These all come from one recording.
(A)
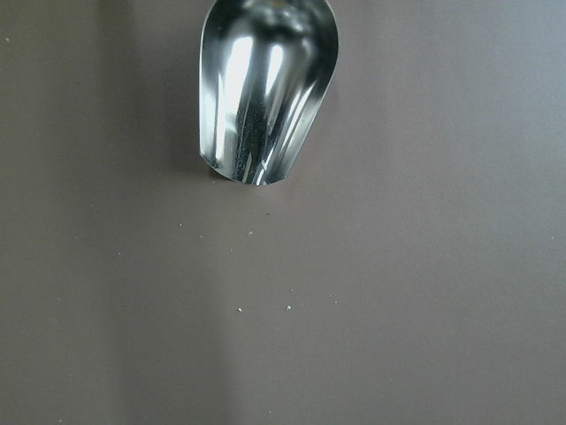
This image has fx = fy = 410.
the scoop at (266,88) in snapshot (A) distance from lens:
30.2 cm.
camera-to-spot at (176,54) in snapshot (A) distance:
32.6 cm.
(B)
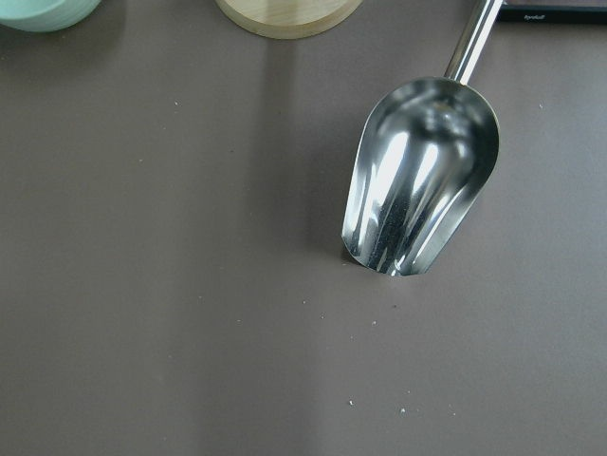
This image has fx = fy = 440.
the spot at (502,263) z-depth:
34.2 cm.
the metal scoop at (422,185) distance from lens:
32.8 cm.
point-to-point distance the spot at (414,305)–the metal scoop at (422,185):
9.3 cm.
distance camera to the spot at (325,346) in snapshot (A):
33.5 cm.
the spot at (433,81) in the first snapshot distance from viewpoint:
33.0 cm.
